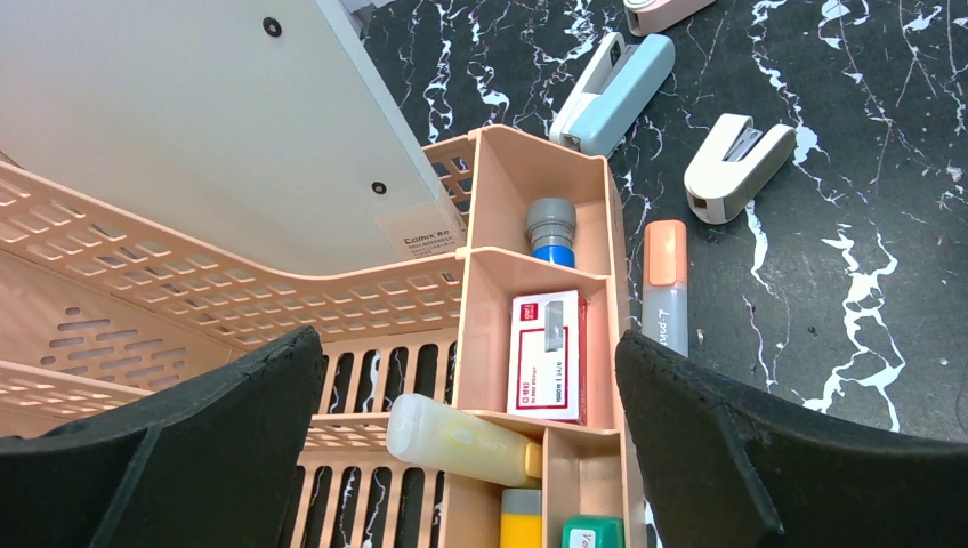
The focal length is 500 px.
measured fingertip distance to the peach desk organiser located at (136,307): 28.3 cm
